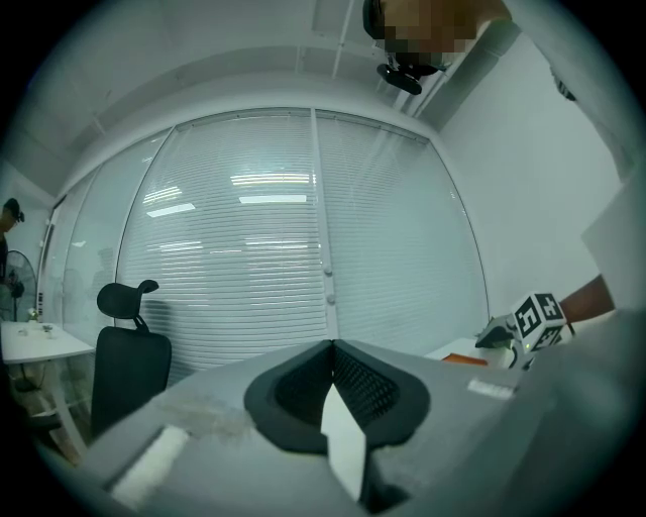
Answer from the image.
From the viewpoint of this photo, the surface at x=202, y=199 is 56.3 cm away.
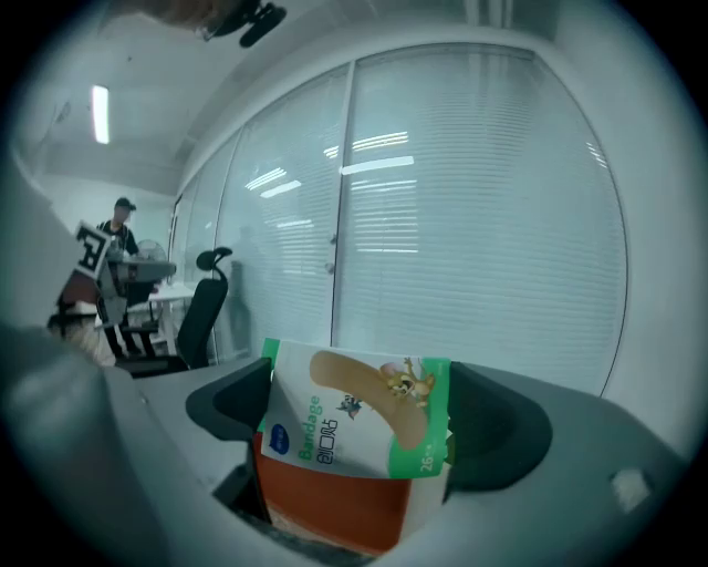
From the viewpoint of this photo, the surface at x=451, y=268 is 42.5 cm away.
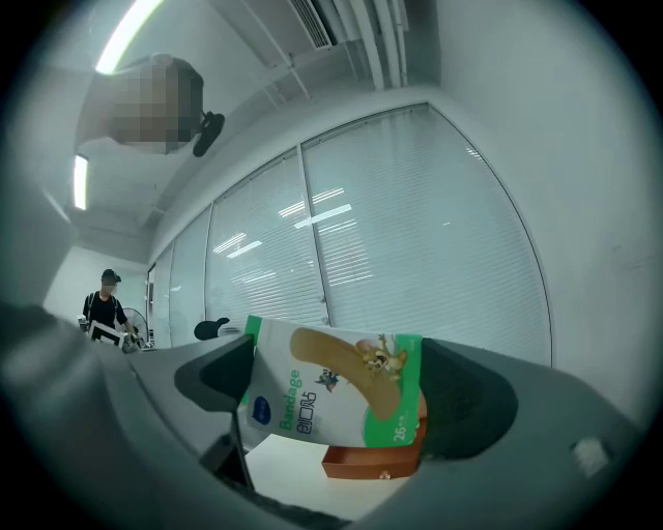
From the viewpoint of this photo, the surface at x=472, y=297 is 50.6 cm away.
